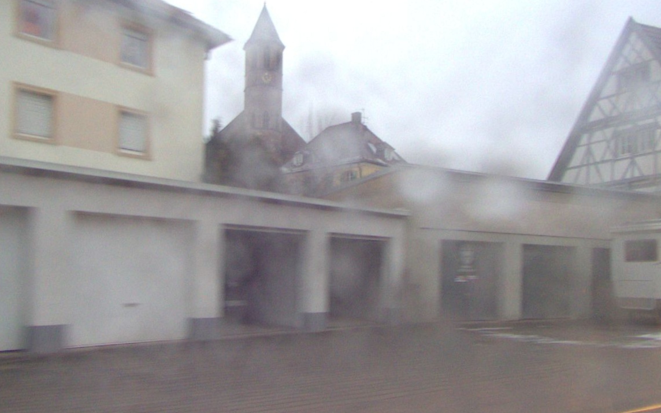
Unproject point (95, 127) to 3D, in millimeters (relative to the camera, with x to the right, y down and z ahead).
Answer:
(-7563, -2462, 17757)

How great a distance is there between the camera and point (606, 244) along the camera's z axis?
18.5 meters

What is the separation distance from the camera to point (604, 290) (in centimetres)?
1843

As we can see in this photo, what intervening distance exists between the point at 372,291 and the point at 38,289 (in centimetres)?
897

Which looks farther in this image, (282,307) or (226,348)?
(282,307)

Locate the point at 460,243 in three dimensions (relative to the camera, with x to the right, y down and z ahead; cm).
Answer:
(359, 102, 1644)

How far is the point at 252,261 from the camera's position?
45.8 feet

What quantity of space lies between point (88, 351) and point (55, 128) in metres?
10.6

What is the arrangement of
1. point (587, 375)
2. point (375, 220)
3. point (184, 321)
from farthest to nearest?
point (375, 220)
point (184, 321)
point (587, 375)

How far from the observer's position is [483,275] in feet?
55.3

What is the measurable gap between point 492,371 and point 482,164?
995cm

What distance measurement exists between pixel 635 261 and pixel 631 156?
26.9 ft

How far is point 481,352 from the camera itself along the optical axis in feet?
30.8

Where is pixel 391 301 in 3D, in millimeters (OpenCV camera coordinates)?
(1487, 2289, 14328)

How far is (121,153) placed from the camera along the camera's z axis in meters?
18.4

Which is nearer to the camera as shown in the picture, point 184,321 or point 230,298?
point 184,321

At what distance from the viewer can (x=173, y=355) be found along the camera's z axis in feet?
26.2

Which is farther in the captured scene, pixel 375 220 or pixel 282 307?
pixel 375 220

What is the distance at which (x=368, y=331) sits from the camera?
11558 mm

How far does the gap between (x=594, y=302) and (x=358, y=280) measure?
28.2 ft

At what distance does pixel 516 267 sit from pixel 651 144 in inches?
404

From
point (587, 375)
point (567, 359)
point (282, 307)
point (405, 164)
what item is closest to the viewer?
point (587, 375)

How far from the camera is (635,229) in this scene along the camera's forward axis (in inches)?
702
